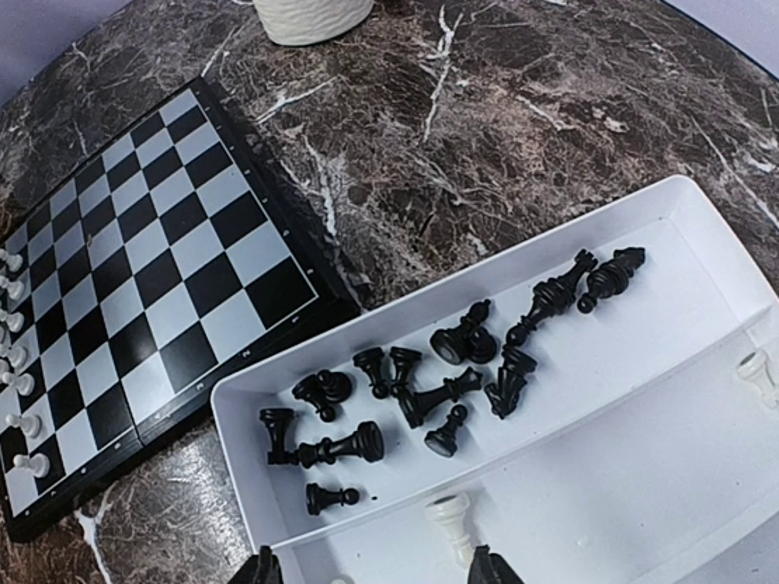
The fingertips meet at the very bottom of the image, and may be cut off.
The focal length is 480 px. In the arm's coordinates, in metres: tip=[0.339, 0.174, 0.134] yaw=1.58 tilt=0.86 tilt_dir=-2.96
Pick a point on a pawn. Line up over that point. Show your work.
Pawn: at (319, 500)
Going straight down, the gripper lands at: (429, 548)
Gap right in the image ≈ -0.050 m
Gap up in the image ≈ 0.023 m
Image right, in the arm's axes = (cos(yaw), sin(yaw)) = (cos(1.58), sin(1.58)) = (-0.009, 1.000)
Image up, in the arm's axes = (-sin(yaw), cos(yaw)) = (-1.000, -0.009)
Move = gap right · image right + gap up · image up = -0.050 · (-0.009, 1.000) + 0.023 · (-1.000, -0.009) = (-0.023, -0.050) m
Goal = tip + move = (0.339, 0.174) + (-0.023, -0.050) = (0.316, 0.124) m
Distance to move = √((-0.023)² + (-0.050)²) = 0.055 m
Lined up before moving (within 0.02 m)? 0.055 ≥ 0.02, so no
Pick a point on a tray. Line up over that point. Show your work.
Tray: at (658, 504)
Going straight down, the gripper lands at: (429, 548)
Gap right in the image ≈ 0.108 m
Gap up in the image ≈ 0.010 m
Image right, in the arm's axes = (cos(yaw), sin(yaw)) = (cos(1.58), sin(1.58)) = (-0.009, 1.000)
Image up, in the arm's axes = (-sin(yaw), cos(yaw)) = (-1.000, -0.009)
Move = gap right · image right + gap up · image up = 0.108 · (-0.009, 1.000) + 0.010 · (-1.000, -0.009) = (-0.011, 0.108) m
Goal = tip + move = (0.339, 0.174) + (-0.011, 0.108) = (0.328, 0.282) m
Distance to move = √((-0.011)² + 0.108²) = 0.109 m
Lined up before moving (within 0.02 m)? 0.109 ≥ 0.02, so no
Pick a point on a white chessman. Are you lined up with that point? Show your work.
White chessman: at (38, 462)
Going straight down, the gripper lands at: (429, 548)
Gap right in the image ≈ -0.240 m
Gap up in the image ≈ 0.033 m
Image right, in the arm's axes = (cos(yaw), sin(yaw)) = (cos(1.58), sin(1.58)) = (-0.009, 1.000)
Image up, in the arm's axes = (-sin(yaw), cos(yaw)) = (-1.000, -0.009)
Move = gap right · image right + gap up · image up = -0.240 · (-0.009, 1.000) + 0.033 · (-1.000, -0.009) = (-0.031, -0.240) m
Goal = tip + move = (0.339, 0.174) + (-0.031, -0.240) = (0.308, -0.066) m
Distance to move = √((-0.031)² + (-0.240)²) = 0.242 m
Lined up (within 0.02 m)? 0.242 ≥ 0.02, so no
